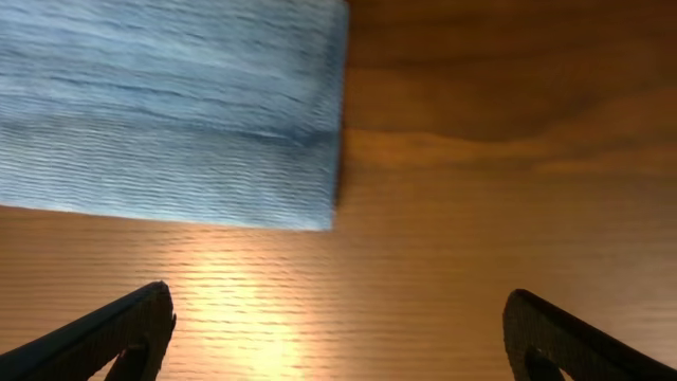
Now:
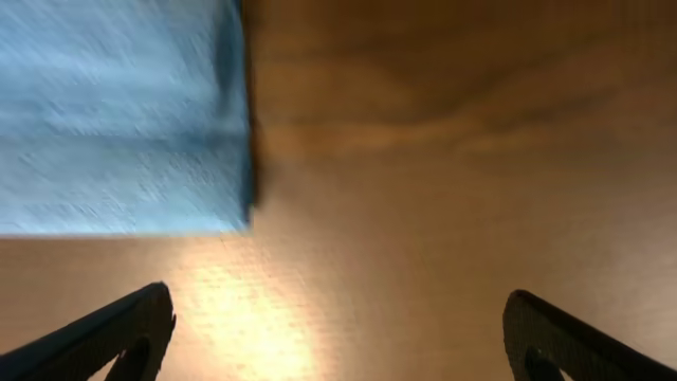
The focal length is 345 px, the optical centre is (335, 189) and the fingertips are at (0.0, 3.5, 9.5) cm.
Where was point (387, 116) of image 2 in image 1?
[471, 132]
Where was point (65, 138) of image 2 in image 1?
[162, 125]
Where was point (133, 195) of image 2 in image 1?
[225, 186]
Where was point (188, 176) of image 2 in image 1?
[282, 171]
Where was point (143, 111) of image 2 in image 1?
[242, 105]
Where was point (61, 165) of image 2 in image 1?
[156, 151]
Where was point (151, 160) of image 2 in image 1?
[246, 153]
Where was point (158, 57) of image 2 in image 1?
[272, 54]
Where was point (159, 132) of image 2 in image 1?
[255, 126]
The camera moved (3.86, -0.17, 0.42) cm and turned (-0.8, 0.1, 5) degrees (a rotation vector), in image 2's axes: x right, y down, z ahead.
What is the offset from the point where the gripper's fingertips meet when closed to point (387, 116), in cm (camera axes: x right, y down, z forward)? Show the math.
Match in image 1: (471, 132)
Lens distortion: small
Corrected for the turn = (471, 132) rotated by (0.8, -0.1, -5) degrees = (465, 115)
Disparity in x = 465 - 387 = 78 px
Pixels from centre = 465 - 335 = 130 px
Depth = (focal length * move right - pixels from centre * move ahead) / disparity = (345 * 3.86 - 130 * 0.42) / 78 = (1331.7 - 54.6) / 78 = 1277.1 / 78 = 16.4 cm
Right of the camera = (x - centre x) * depth / focal length = (387 - 335) * 16.4 / 345 = 2.5 cm
Down from the camera = (y - centre y) * depth / focal length = (116 - 189) * 16.4 / 345 = -3.5 cm
From the fingertips = (right, down, depth) - fingertips = (2.5, -3.5, 16.4) - (0.0, 3.5, 9.5) = (2.5, -7.0, 6.9) cm
Between the fingers? no
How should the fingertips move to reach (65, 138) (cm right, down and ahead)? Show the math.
Match in image 1: (162, 125)
Lens distortion: small
Corrected for the turn = (162, 125) rotated by (0.8, -0.1, -5) degrees = (156, 135)
Disparity in x = 156 - 65 = 91 px
Pixels from centre = 156 - 335 = -179 px
Depth = (focal length * move right - pixels from centre * move ahead) / disparity = (345 * 3.86 - (-179) * 0.42) / 91 = (1331.7 - (-75.18)) / 91 = 1406.88 / 91 = 15.5 cm
Right of the camera ~ -12.3 cm
Down from the camera ~ -2.3 cm
From the fingertips = (right, down, depth) - fingertips = (-12.3, -2.3, 15.5) - (0.0, 3.5, 9.5) = (-12.3, -5.8, 6.0) cm
Between the fingers? no
